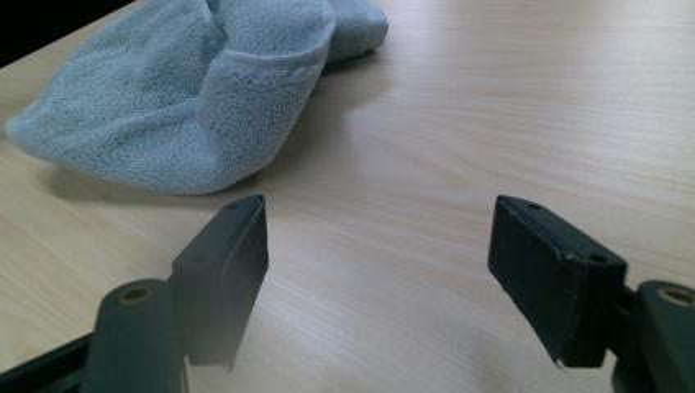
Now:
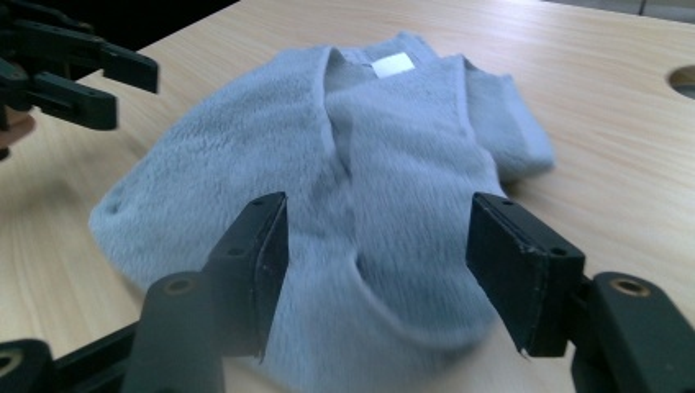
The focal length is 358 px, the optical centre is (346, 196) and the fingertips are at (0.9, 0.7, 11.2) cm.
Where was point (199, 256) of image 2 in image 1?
[119, 130]
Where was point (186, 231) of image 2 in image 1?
[100, 112]
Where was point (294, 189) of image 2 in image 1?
[186, 53]
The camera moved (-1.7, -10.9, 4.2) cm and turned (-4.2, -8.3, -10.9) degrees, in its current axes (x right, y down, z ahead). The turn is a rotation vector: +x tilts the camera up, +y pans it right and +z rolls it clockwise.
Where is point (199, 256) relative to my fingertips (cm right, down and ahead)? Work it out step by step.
In image 1: (119, 130)
Lens distortion: small
With the camera's turn undone = (119, 130) rotated by (4.2, 8.3, 10.9) degrees = (200, 73)
Disparity in y = 73 - 256 = -183 px
Pixels from centre = 73 - 196 = -123 px
Depth = (focal length * move down - pixels from centre * move ahead) / disparity = (358 * (-10.9) - (-123) * 4.2) / (-183) = (-3902.2 - (-516.6)) / (-183) = -3385.6 / (-183) = 18.5 cm
Right of the camera = (x - centre x) * depth / focal length = (199 - 346) * 18.5 / 358 = -7.6 cm
Down from the camera = (y - centre y) * depth / focal length = (256 - 196) * 18.5 / 358 = 3.1 cm
Offset = (right, down, depth) - fingertips = (-7.6, 3.1, 18.5) - (0.9, 0.7, 11.2) = (-8.5, 2.4, 7.3) cm
Between the fingers? no
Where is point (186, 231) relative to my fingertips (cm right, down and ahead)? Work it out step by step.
In image 1: (100, 112)
Lens distortion: small
With the camera's turn undone = (100, 112) rotated by (4.2, 8.3, 10.9) degrees = (186, 54)
Disparity in y = 54 - 231 = -177 px
Pixels from centre = 54 - 196 = -142 px
Depth = (focal length * move down - pixels from centre * move ahead) / disparity = (358 * (-10.9) - (-142) * 4.2) / (-177) = (-3902.2 - (-596.4)) / (-177) = -3305.8 / (-177) = 18.7 cm
Right of the camera = (x - centre x) * depth / focal length = (186 - 346) * 18.7 / 358 = -8.4 cm
Down from the camera = (y - centre y) * depth / focal length = (231 - 196) * 18.7 / 358 = 1.8 cm
Offset = (right, down, depth) - fingertips = (-8.4, 1.8, 18.7) - (0.9, 0.7, 11.2) = (-9.3, 1.1, 7.5) cm
Between the fingers? no
